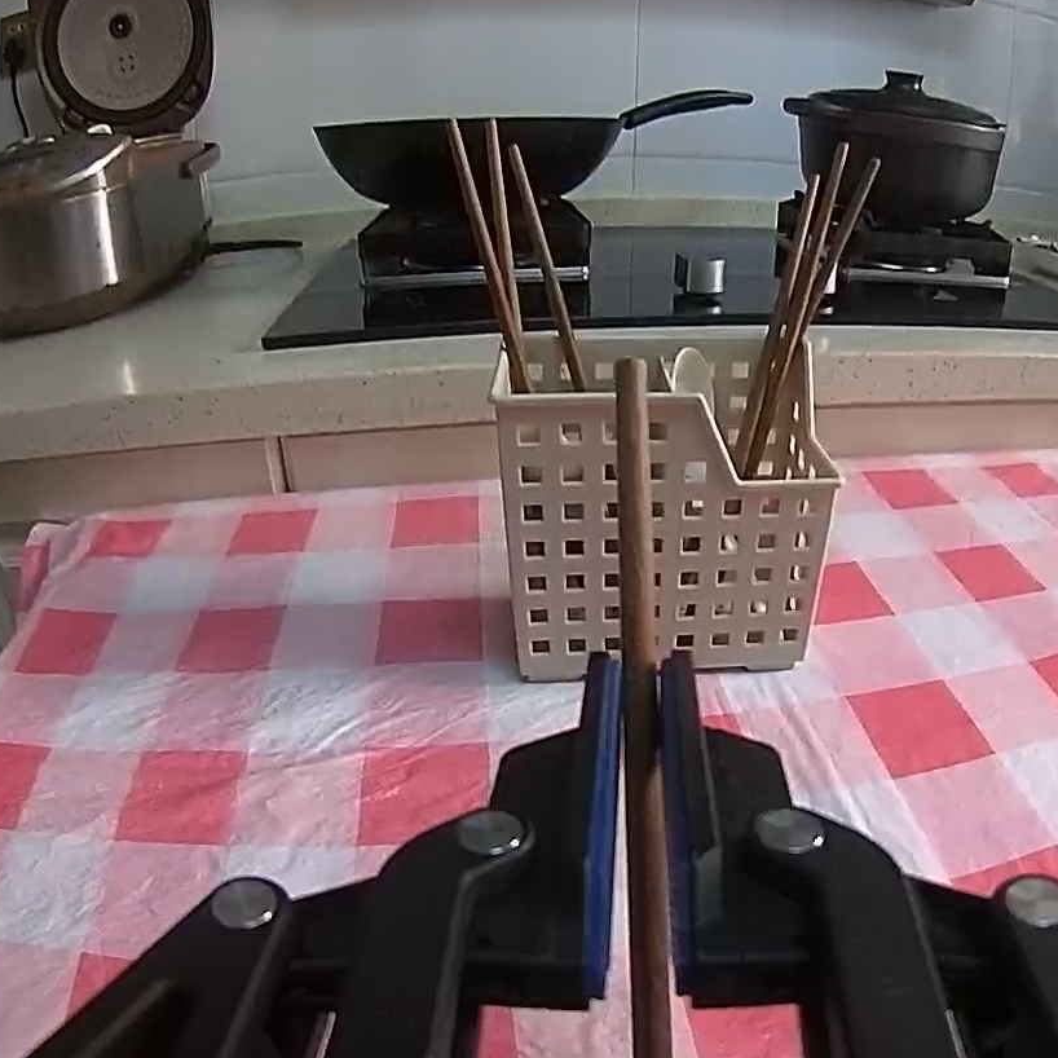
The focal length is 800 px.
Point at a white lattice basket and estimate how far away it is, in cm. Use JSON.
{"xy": [741, 545], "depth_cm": 35.0}
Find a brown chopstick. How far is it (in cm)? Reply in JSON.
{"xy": [518, 357], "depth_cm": 35.9}
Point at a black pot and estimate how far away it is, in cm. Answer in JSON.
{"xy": [935, 148], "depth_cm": 70.8}
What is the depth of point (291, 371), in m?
0.50
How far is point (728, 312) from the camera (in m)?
0.61
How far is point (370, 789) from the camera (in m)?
0.31
